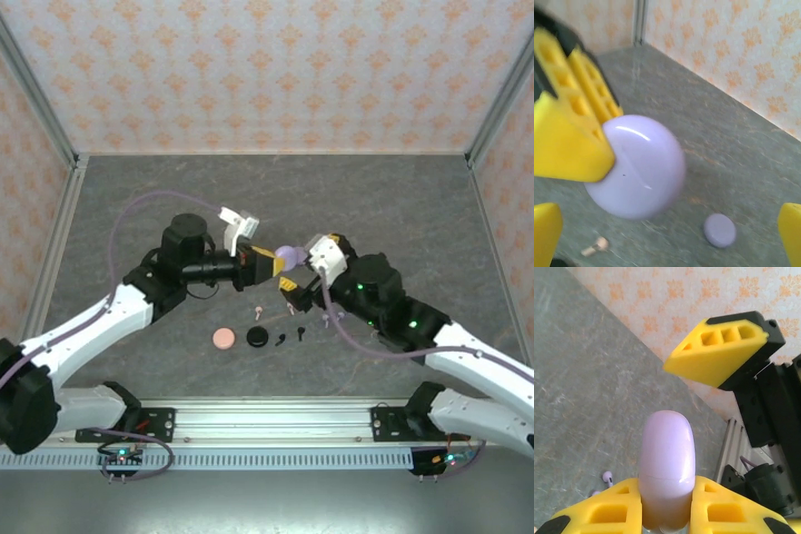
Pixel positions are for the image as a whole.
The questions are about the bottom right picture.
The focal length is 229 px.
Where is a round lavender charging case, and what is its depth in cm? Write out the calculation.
Location: (666, 464)
Opposite edges: (664, 533), (669, 410)
Span in pixels = √((669 - 664)² + (533 - 410)²) = 123 px
True span ≈ 4.3 cm
Distance from the camera = focal length · true span / span in pixels = 229 · 4.3 / 123 = 8.0 cm
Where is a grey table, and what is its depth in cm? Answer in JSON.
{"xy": [549, 395], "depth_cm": 37.5}
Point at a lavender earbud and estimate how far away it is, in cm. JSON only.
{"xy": [607, 476], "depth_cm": 34.3}
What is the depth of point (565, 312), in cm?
53.1
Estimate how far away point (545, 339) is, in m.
0.44
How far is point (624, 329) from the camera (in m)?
0.65
